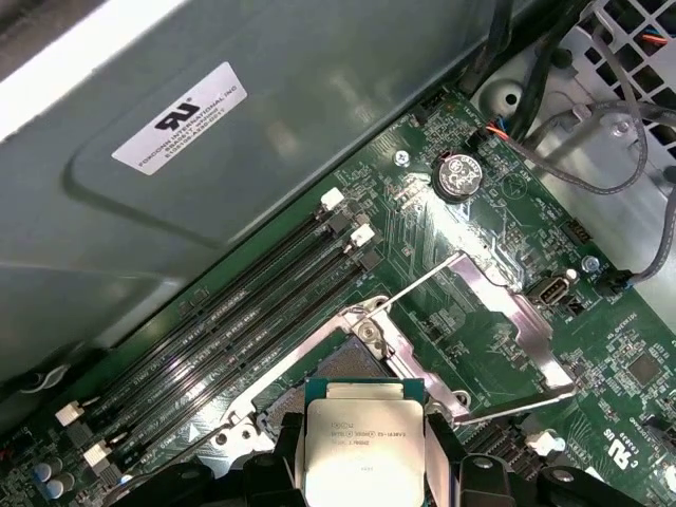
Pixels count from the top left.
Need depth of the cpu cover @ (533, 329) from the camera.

5 inches

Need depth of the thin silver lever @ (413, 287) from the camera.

8 inches

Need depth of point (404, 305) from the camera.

8 inches

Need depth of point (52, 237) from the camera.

4 inches

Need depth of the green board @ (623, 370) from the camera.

7 inches

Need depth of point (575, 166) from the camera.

8 inches

